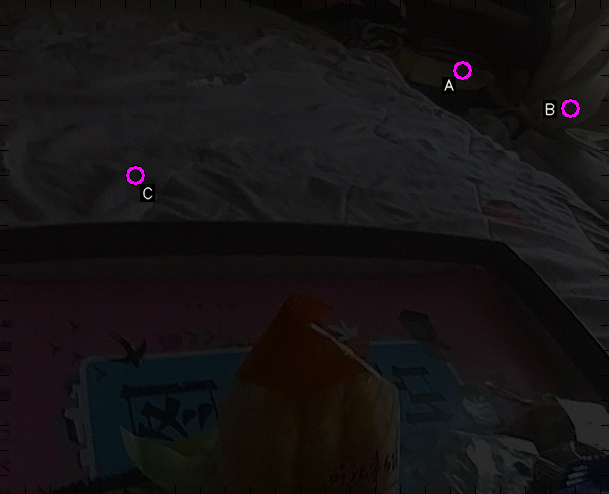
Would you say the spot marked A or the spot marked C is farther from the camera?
The spot marked A is more distant.

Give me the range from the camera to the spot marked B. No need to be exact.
It's about 1.6m away.

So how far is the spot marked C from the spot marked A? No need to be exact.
It comes to 1.6m.

